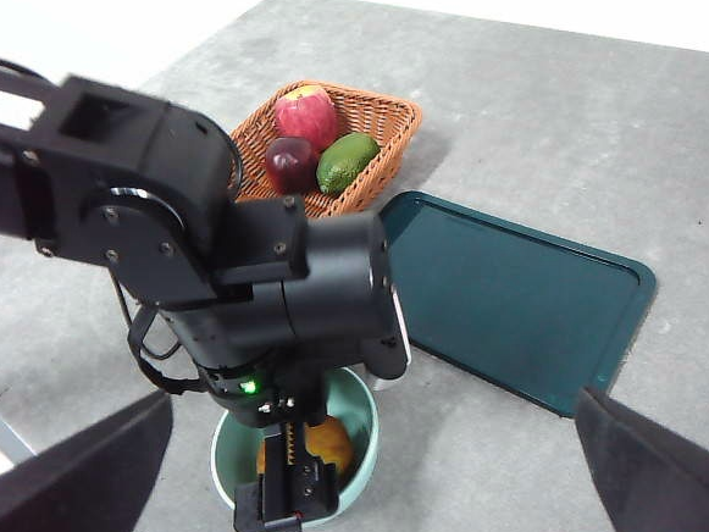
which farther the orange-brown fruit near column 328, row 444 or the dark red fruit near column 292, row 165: the dark red fruit
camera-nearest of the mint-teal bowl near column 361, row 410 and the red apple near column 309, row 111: the mint-teal bowl
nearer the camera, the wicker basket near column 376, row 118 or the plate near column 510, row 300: the plate
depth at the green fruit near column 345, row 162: 56 cm
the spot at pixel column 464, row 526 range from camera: 37 cm
